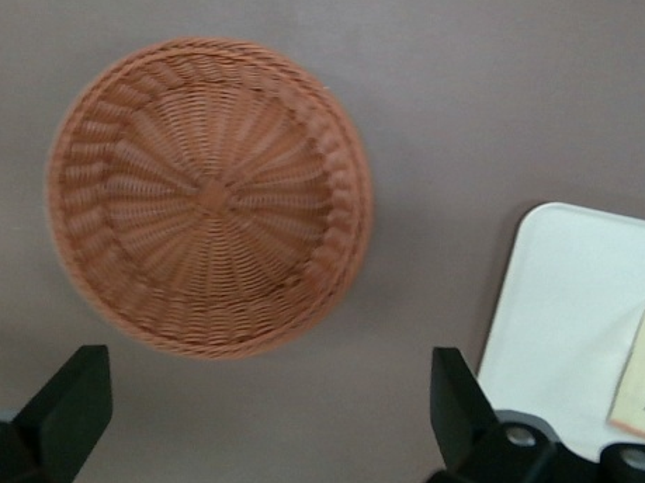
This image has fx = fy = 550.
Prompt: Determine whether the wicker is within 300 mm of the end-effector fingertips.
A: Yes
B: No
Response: B

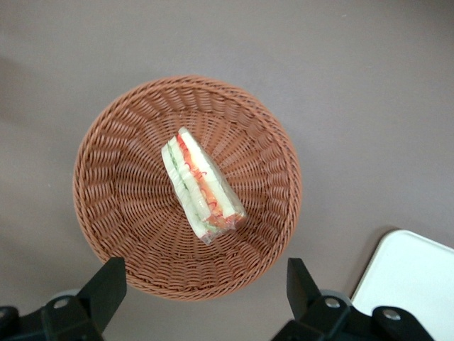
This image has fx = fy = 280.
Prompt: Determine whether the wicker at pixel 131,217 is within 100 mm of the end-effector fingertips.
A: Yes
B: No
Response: B

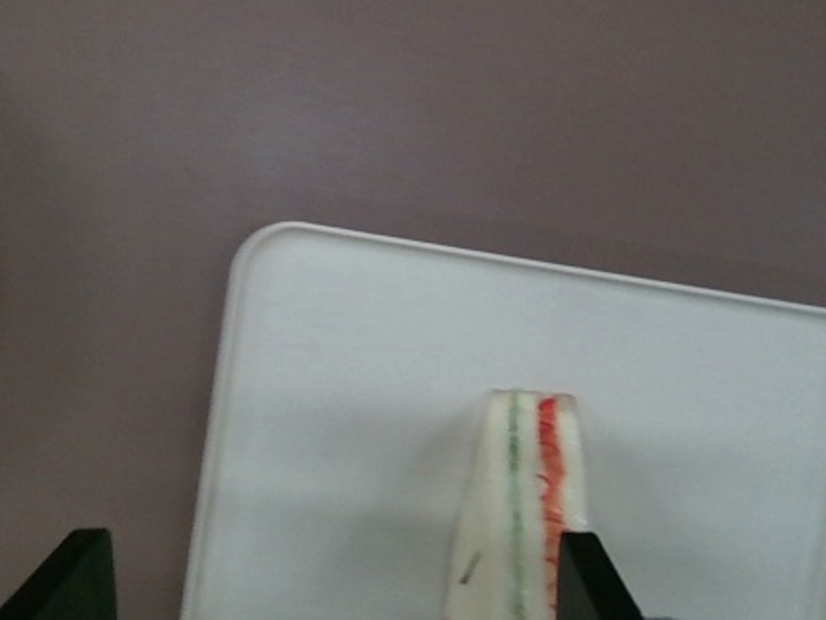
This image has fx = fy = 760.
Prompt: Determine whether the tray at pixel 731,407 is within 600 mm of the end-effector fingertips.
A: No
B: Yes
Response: B

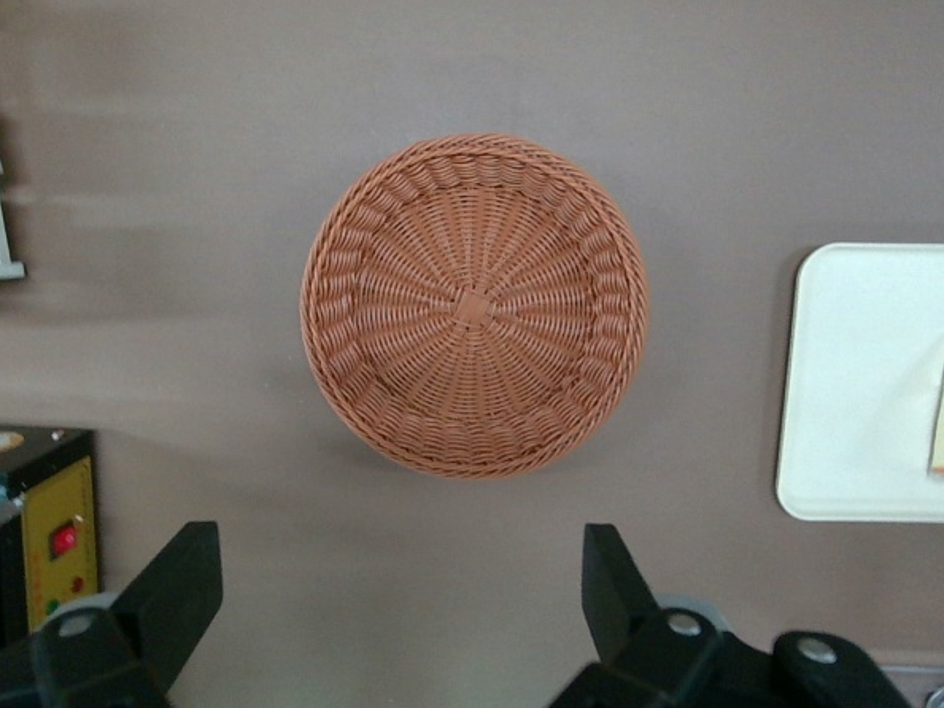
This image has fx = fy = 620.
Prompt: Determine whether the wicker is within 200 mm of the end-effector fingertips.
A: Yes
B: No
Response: B

